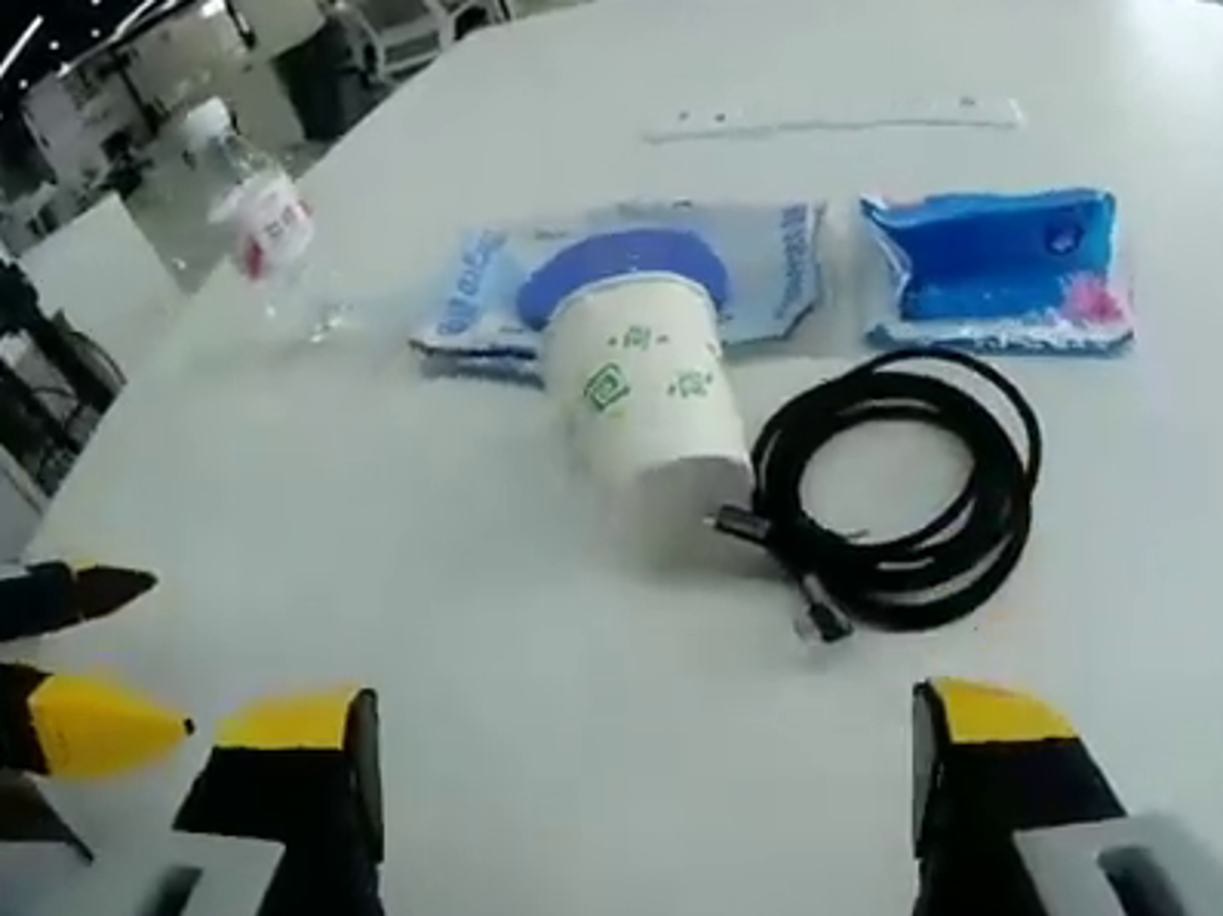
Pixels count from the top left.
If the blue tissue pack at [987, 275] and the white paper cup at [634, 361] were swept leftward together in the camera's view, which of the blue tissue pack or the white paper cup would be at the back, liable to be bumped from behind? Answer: the blue tissue pack
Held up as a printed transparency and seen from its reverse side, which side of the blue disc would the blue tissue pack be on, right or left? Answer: left
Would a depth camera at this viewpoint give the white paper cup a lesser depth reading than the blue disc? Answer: yes
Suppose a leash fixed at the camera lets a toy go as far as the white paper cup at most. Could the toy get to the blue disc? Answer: no
